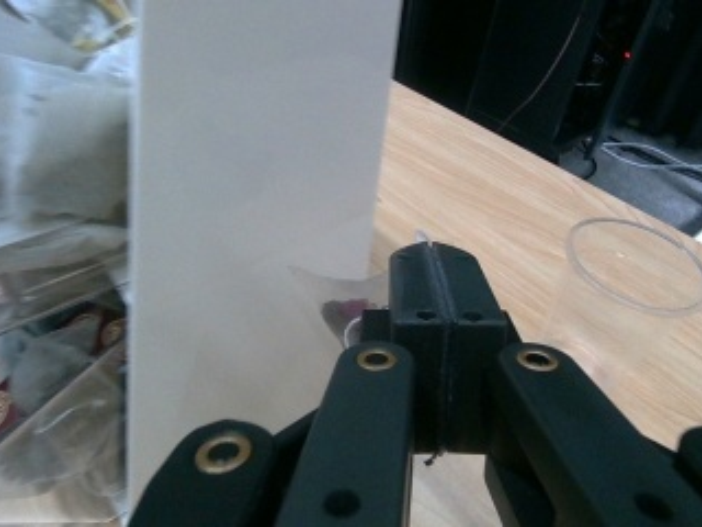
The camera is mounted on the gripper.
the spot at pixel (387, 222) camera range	39.1cm
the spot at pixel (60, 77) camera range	10.5cm
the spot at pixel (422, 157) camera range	47.7cm
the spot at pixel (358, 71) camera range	14.5cm
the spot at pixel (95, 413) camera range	17.0cm
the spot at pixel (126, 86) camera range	11.7cm
